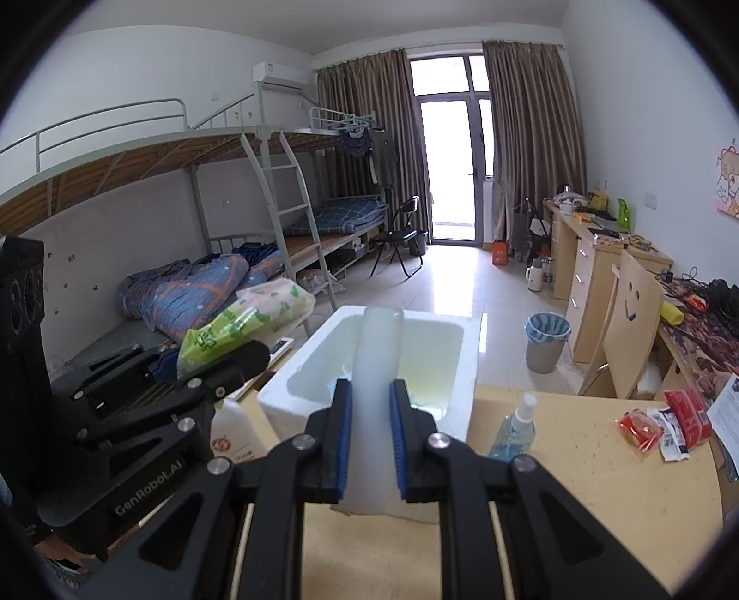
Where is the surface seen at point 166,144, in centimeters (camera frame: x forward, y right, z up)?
(101.6, -109.6, 91.6)

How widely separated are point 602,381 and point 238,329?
138.4 centimetres

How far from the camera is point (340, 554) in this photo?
22.0 centimetres

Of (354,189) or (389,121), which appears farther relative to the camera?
(354,189)

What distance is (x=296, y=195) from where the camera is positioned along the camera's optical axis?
3279mm

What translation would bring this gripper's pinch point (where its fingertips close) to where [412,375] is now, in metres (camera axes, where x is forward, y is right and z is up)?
(0.222, 0.053, -0.040)

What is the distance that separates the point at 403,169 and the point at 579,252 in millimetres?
2503

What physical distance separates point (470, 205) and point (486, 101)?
1.420 m

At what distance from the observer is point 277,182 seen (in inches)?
116.46

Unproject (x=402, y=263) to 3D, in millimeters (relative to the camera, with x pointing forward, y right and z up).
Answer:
(2823, 327, 515)

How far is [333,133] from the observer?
223.3 cm

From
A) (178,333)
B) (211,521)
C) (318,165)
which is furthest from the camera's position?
(318,165)

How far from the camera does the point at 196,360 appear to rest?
0.407ft

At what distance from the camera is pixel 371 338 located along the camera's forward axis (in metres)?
0.141

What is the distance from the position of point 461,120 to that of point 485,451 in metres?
3.675

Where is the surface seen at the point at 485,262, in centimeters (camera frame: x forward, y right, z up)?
(293.6, 128.4, 57.7)

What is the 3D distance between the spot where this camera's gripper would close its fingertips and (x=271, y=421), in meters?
0.149

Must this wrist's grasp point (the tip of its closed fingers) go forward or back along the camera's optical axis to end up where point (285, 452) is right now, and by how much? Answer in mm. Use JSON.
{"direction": "back", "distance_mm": 56}

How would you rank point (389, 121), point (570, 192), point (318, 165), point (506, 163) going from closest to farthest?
1. point (570, 192)
2. point (506, 163)
3. point (389, 121)
4. point (318, 165)

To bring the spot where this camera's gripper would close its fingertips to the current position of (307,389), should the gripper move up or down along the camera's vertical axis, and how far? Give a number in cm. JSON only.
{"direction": "down", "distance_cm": 3.8}

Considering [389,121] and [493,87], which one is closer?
[493,87]

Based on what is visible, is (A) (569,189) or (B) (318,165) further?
(B) (318,165)

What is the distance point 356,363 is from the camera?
0.134 metres

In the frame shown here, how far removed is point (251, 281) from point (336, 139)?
6.215 ft

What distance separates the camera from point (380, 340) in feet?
0.457

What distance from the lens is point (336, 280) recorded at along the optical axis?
2.671 meters

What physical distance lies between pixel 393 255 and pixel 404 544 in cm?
326.1
